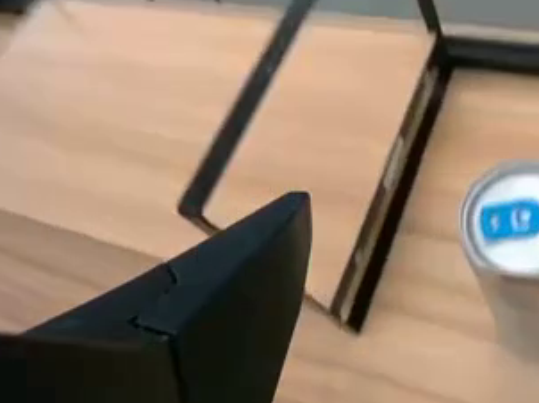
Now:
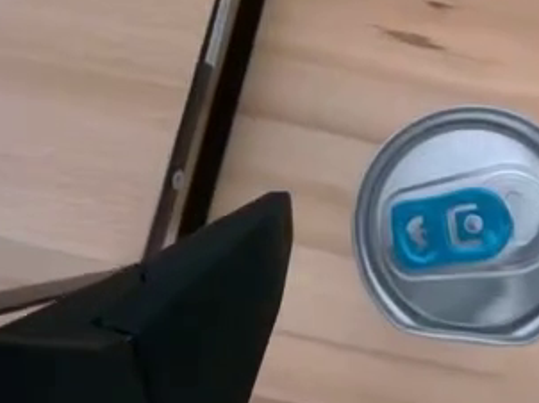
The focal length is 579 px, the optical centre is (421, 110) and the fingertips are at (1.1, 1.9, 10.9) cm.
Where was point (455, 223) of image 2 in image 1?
[516, 216]
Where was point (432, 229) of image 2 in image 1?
[503, 219]
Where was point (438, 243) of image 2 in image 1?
[505, 225]
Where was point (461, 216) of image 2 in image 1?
[519, 212]
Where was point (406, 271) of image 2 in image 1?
[488, 241]
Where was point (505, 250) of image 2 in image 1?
out of view
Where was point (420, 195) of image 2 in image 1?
[503, 202]
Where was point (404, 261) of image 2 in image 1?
[486, 235]
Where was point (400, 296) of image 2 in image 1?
[485, 256]
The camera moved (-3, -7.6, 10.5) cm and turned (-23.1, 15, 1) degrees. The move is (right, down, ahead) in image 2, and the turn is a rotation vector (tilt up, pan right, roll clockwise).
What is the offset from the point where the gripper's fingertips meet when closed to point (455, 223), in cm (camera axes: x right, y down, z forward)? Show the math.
Same point in image 1: (516, 216)
Lens distortion: small
Without the rotation = (516, 216) rotated by (23.1, -15, -1) degrees = (361, -22)
Shift in y = -22 - 223 = -245 px
Pixels from centre = -22 - 110 = -132 px
Depth = (focal length * move down - pixels from centre * move ahead) / shift = (579 * (-7.6) - (-132) * 10.5) / (-245) = (-4400.4 - (-1386)) / (-245) = -3014.4 / (-245) = 12.3 cm
Right of the camera = (x - centre x) * depth / focal length = (455 - 421) * 12.3 / 579 = 0.7 cm
Down from the camera = (y - centre y) * depth / focal length = (223 - 110) * 12.3 / 579 = 2.4 cm
From the fingertips = (right, down, depth) - fingertips = (0.7, 2.4, 12.3) - (1.1, 1.9, 10.9) = (-0.4, 0.5, 1.4) cm
Between the fingers? maybe
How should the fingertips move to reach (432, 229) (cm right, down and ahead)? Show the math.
Same point in image 1: (503, 219)
Lens distortion: small
Without the rotation = (503, 219) rotated by (23.1, -15, -1) degrees = (348, -19)
Shift in y = -19 - 229 = -248 px
Pixels from centre = -19 - 110 = -129 px
Depth = (focal length * move down - pixels from centre * move ahead) / shift = (579 * (-7.6) - (-129) * 10.5) / (-248) = (-4400.4 - (-1354.5)) / (-248) = -3045.9 / (-248) = 12.3 cm
Right of the camera = (x - centre x) * depth / focal length = (432 - 421) * 12.3 / 579 = 0.2 cm
Down from the camera = (y - centre y) * depth / focal length = (229 - 110) * 12.3 / 579 = 2.5 cm
From the fingertips = (right, down, depth) - fingertips = (0.2, 2.5, 12.3) - (1.1, 1.9, 10.9) = (-0.9, 0.6, 1.4) cm
Between the fingers? maybe
